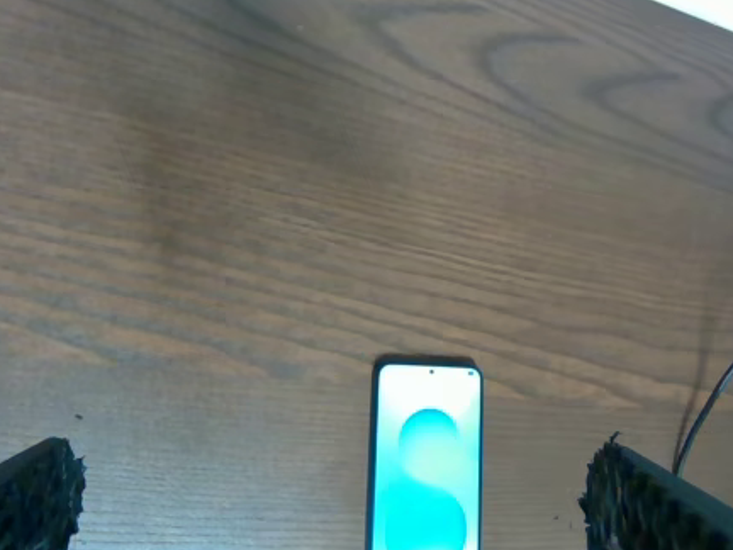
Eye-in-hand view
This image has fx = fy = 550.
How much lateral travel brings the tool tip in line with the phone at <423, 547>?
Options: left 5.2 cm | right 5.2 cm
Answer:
right 5.2 cm
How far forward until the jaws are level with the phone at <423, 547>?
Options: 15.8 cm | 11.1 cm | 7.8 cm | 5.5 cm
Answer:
15.8 cm
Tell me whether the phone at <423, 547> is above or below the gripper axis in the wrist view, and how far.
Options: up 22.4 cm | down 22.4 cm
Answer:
down 22.4 cm
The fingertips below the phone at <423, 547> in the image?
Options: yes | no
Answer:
no
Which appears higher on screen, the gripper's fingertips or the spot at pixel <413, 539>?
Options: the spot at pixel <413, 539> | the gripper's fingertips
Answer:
the gripper's fingertips
